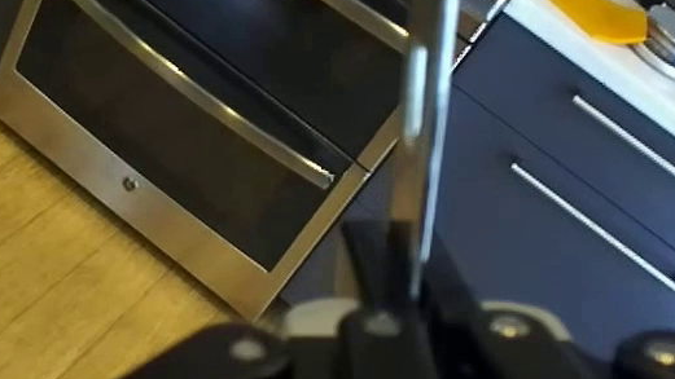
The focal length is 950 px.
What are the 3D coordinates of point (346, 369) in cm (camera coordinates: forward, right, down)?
(12.0, 0.1, 2.2)

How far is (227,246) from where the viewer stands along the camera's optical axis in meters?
1.962

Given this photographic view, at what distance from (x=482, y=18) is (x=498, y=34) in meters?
0.046

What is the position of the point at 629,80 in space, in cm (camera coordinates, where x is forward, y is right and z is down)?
(152.7, 44.0, -16.7)

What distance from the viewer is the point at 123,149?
197.5 cm

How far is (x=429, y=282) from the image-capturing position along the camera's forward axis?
0.151m

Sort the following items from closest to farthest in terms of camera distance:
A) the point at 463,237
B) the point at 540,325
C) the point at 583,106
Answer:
the point at 540,325, the point at 583,106, the point at 463,237

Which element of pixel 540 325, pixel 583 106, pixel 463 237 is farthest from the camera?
pixel 463 237

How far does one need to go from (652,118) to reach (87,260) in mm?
1112

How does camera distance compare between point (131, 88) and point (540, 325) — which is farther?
point (131, 88)

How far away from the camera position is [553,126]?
1605 mm

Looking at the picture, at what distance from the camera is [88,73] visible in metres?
1.915

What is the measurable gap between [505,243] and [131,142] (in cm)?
78.3

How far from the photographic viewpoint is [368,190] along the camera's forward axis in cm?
178.1

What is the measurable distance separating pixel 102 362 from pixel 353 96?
69.1 cm

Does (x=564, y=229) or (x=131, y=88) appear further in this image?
(x=131, y=88)

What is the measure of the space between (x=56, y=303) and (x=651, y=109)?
112.1cm

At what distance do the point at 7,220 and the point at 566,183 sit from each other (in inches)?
43.05

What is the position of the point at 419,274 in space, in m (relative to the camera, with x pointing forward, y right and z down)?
(0.154, 0.013, 0.014)

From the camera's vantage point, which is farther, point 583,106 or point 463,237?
point 463,237

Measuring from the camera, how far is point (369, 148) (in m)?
1.732

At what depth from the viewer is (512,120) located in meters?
1.632

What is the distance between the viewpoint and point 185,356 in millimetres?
118
